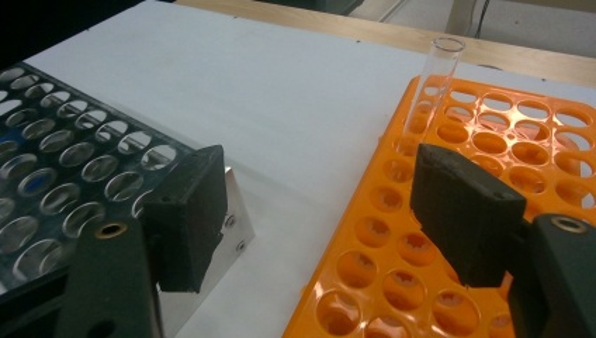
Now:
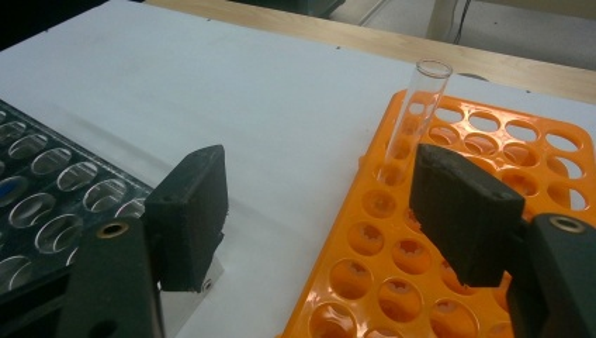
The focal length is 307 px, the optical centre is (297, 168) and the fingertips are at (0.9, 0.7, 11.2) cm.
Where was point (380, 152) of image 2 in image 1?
[397, 131]
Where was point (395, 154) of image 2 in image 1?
[412, 130]
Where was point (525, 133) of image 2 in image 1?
[537, 114]
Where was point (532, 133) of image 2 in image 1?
[544, 114]
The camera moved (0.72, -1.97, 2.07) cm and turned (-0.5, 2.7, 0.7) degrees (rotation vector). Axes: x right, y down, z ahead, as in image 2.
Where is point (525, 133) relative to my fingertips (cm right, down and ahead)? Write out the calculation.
Same point in image 1: (537, 114)
Lens distortion: small
Corrected for the turn = (537, 114) rotated by (0.5, -2.7, -0.7) degrees = (514, 110)
Parallax in y = 110 − 133 = -23 px
Pixels from centre = 110 − 168 = -58 px
Depth = (focal length × move down − pixels from centre × move ahead) / parallax = (307 × (-1.97) − (-58) × 2.07) / (-23) = (-604.79 − (-120.06)) / (-23) = -484.73 / (-23) = 21.1 cm
Right of the camera ≈ 15.8 cm
Down from the camera ≈ -2.5 cm
From the fingertips = (right, down, depth) − fingertips = (15.8, -2.5, 21.1) − (0.9, 0.7, 11.2) = (14.9, -3.2, 9.9) cm
If I closed now, would that point be between the fingertips? no
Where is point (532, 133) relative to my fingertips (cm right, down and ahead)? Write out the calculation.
Same point in image 1: (544, 114)
Lens distortion: small
Corrected for the turn = (544, 114) rotated by (0.5, -2.7, -0.7) degrees = (521, 110)
Parallax in y = 110 − 133 = -23 px
Pixels from centre = 110 − 168 = -58 px
Depth = (focal length × move down − pixels from centre × move ahead) / parallax = (307 × (-1.97) − (-58) × 2.07) / (-23) = (-604.79 − (-120.06)) / (-23) = -484.73 / (-23) = 21.1 cm
Right of the camera ≈ 16.3 cm
Down from the camera ≈ -2.5 cm
From the fingertips = (right, down, depth) − fingertips = (16.3, -2.5, 21.1) − (0.9, 0.7, 11.2) = (15.4, -3.2, 9.9) cm
If I closed now, would that point be between the fingertips? no
